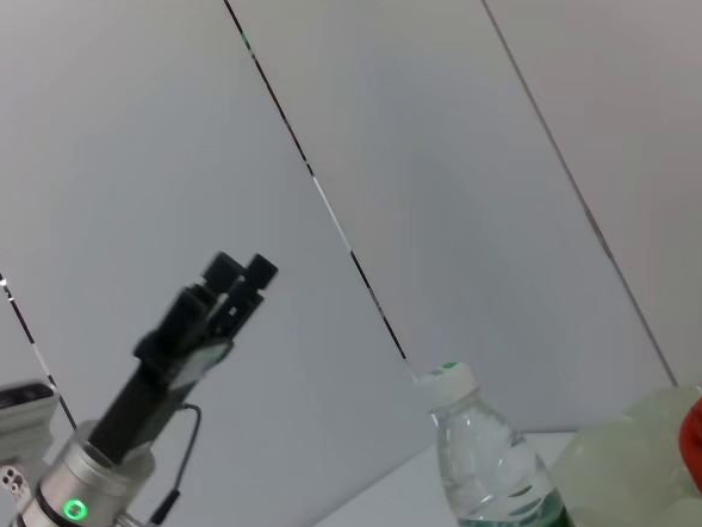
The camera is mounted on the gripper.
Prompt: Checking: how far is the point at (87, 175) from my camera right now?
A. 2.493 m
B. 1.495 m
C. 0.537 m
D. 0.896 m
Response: D

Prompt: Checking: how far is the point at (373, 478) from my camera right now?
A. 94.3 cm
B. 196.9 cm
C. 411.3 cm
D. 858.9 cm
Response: A

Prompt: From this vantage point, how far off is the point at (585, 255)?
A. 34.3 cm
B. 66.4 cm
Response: B

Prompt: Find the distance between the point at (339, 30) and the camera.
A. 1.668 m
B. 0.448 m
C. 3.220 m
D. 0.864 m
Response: D

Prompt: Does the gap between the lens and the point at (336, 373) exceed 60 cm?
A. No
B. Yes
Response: B

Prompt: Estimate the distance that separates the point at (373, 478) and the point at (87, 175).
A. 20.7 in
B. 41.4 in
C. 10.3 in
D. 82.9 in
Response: A

